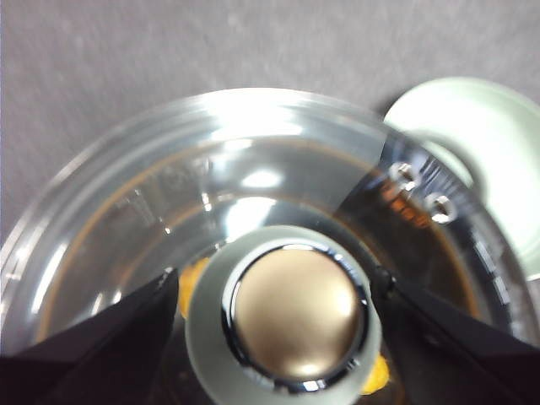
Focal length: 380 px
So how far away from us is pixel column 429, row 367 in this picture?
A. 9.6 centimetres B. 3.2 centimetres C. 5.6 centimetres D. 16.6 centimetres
A. 9.6 centimetres
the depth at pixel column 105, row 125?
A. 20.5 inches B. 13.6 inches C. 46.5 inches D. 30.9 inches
B. 13.6 inches
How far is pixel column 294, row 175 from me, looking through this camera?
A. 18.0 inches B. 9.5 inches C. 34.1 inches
B. 9.5 inches
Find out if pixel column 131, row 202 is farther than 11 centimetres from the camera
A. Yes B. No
A. Yes
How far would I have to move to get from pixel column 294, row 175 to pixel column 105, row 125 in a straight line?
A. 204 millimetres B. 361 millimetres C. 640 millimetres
A. 204 millimetres
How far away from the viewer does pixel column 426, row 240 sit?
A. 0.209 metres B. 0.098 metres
A. 0.209 metres
